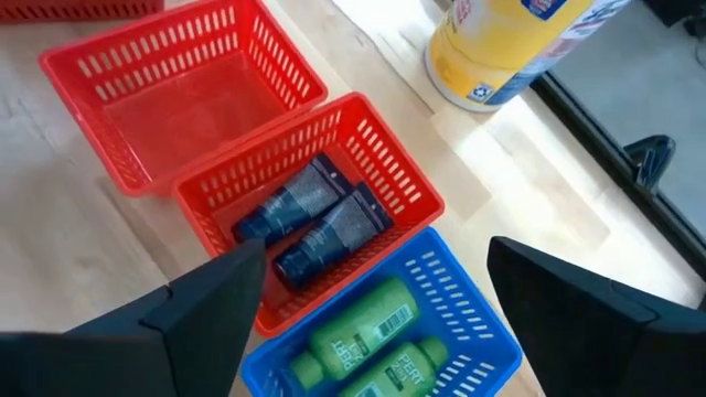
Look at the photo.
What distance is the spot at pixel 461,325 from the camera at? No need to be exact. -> Approximately 27 centimetres.
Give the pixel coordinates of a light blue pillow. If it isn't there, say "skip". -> skip
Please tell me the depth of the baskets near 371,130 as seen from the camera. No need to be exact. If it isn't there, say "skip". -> Approximately 28 centimetres.
